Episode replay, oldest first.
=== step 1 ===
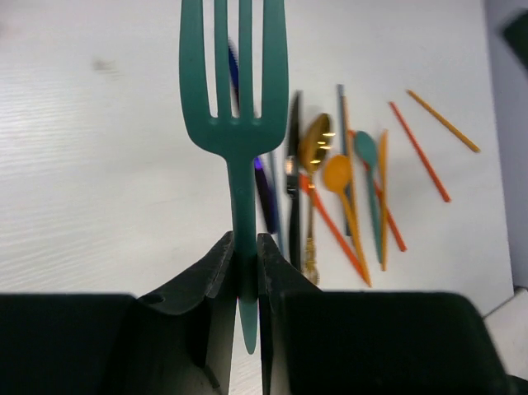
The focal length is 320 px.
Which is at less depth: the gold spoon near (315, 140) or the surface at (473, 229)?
gold spoon near (315, 140)
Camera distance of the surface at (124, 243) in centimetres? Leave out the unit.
28.0
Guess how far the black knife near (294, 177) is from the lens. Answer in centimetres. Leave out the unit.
35.9
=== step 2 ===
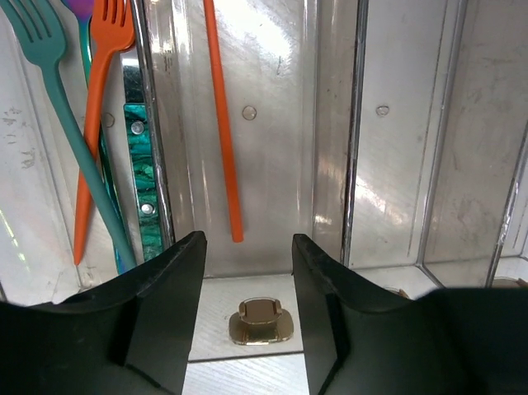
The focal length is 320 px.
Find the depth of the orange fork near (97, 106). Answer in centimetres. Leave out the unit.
16.0
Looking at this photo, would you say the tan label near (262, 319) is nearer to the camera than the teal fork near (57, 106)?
nope
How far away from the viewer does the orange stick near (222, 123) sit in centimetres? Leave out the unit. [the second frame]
17.7
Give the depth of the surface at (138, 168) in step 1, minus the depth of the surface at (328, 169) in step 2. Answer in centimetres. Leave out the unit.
8.9
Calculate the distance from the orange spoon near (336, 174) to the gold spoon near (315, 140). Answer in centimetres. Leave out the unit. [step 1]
5.5
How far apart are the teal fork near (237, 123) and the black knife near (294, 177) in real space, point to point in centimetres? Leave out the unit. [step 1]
25.2
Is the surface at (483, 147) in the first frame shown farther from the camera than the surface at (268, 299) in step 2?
yep
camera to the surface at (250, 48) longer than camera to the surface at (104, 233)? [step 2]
nope
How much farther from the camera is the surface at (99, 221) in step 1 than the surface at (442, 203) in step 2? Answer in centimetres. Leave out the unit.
6.5
